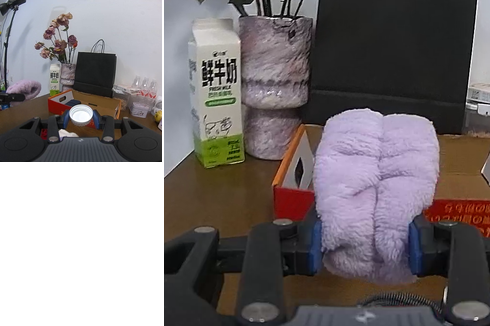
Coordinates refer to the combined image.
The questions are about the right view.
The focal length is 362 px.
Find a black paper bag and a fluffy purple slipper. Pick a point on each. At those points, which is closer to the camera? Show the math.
Black paper bag: pixel (393, 47), depth: about 56.1 cm
Fluffy purple slipper: pixel (376, 193), depth: about 13.1 cm
Depths: 13.1 < 56.1
Closer: fluffy purple slipper
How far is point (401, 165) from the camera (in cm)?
13.6
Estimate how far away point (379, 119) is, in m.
0.158
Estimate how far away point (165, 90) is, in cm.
67.5
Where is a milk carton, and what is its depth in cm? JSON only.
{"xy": [216, 98], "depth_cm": 52.4}
